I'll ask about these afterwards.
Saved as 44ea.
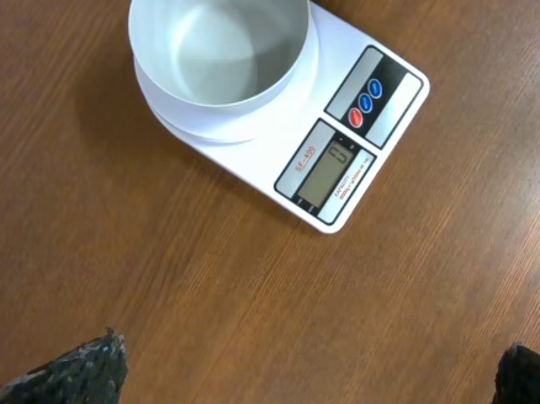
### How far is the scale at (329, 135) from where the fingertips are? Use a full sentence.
From the end effector fingertips to the scale at (329, 135) it is 24.4 centimetres.

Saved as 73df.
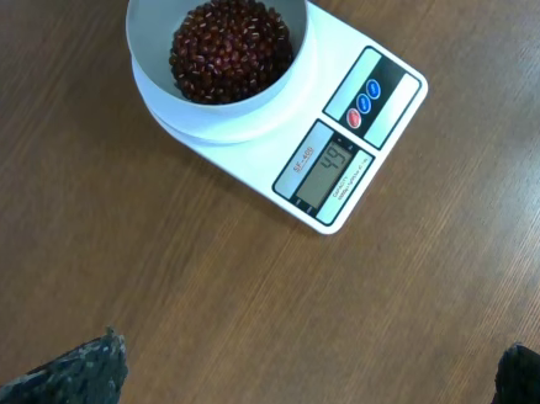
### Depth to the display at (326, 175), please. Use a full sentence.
The camera is separated from the display at (326, 175) by 31.5 centimetres.

